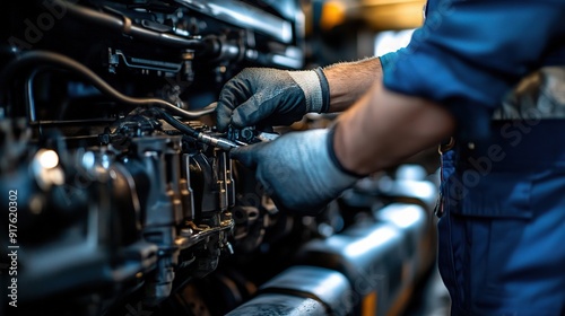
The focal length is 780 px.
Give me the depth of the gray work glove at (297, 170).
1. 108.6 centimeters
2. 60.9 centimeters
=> 1.
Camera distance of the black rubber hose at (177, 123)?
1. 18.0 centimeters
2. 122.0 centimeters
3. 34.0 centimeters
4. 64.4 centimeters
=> 2.
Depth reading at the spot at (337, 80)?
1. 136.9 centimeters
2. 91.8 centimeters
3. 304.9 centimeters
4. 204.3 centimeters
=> 1.
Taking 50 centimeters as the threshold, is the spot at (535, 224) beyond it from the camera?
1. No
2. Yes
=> 2.
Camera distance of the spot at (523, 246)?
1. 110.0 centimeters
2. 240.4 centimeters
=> 1.
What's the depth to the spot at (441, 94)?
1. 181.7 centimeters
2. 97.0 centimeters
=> 2.
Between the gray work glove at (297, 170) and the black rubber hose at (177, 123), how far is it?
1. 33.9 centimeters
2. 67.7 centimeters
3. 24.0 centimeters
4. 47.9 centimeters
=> 3.
